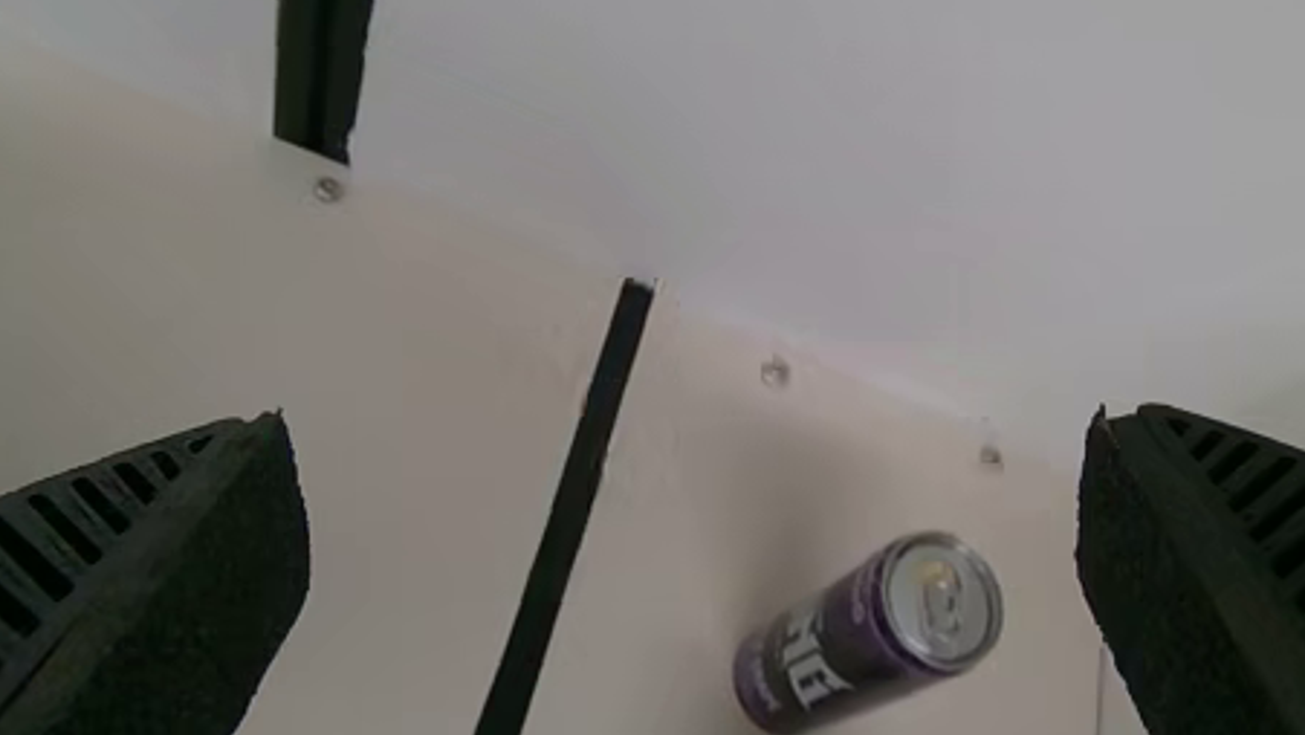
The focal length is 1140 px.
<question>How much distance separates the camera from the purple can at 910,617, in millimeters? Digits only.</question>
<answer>433</answer>
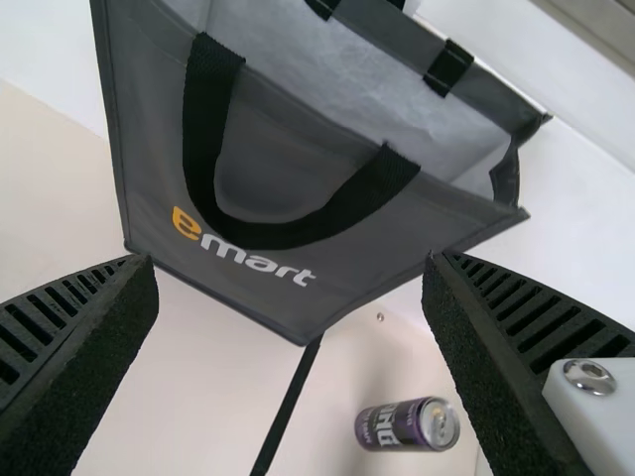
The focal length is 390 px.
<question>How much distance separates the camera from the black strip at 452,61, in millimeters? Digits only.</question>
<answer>312</answer>
